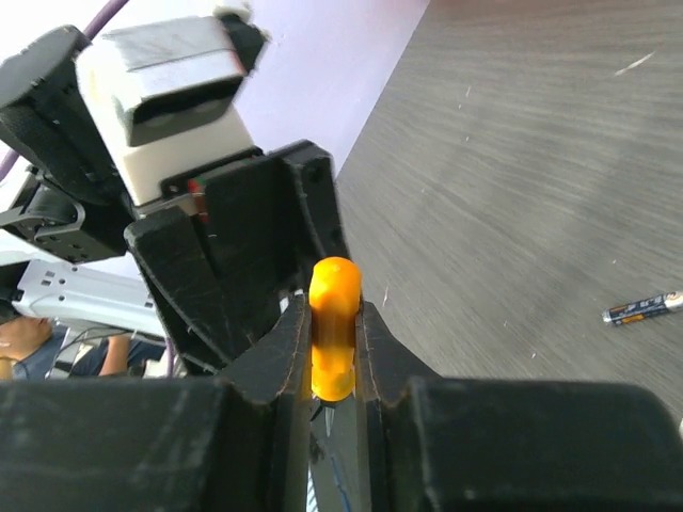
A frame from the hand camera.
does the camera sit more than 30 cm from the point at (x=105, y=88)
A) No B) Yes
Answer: A)
